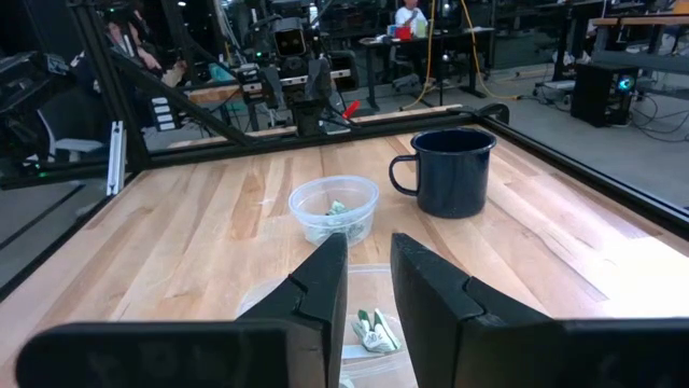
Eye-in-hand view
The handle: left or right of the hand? Right
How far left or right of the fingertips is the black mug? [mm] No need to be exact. Right: 129mm
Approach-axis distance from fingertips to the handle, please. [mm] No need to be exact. 347mm
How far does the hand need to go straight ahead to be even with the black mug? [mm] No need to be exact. 295mm
